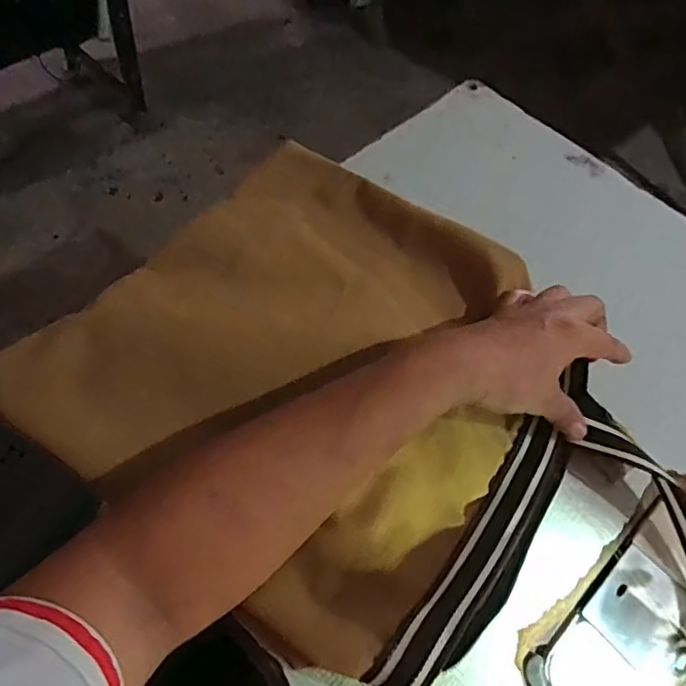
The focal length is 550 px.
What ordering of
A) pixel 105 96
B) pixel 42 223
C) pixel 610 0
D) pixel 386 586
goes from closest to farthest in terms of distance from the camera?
1. pixel 386 586
2. pixel 42 223
3. pixel 105 96
4. pixel 610 0

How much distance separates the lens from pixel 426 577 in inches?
13.36

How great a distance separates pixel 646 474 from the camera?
16.13 inches

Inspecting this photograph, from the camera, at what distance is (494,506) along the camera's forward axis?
37.9cm

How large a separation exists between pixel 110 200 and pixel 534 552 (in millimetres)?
1474

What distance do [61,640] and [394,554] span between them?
18.9 cm

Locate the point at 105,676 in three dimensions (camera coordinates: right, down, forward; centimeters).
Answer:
(-10.4, 14.5, 23.6)

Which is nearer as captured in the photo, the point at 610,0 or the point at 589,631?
the point at 589,631

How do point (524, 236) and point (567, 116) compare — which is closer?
point (524, 236)

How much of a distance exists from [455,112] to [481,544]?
425 mm

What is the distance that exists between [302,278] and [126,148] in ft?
4.668

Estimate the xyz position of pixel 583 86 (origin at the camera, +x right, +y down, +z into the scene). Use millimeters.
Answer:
(820, -882, 1954)

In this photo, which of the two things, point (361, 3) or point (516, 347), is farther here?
point (361, 3)

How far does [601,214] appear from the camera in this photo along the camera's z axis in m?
0.553

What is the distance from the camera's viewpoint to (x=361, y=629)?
1.024ft

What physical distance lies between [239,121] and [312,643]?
1667 mm

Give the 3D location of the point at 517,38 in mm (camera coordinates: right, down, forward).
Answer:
(587, -1038, 1924)

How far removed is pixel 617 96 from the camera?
1923 millimetres

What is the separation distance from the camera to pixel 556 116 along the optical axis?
2035mm

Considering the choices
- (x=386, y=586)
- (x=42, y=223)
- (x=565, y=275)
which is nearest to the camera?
(x=386, y=586)

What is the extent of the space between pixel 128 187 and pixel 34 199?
261 millimetres

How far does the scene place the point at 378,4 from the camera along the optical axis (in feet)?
6.003

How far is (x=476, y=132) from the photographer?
57.1cm
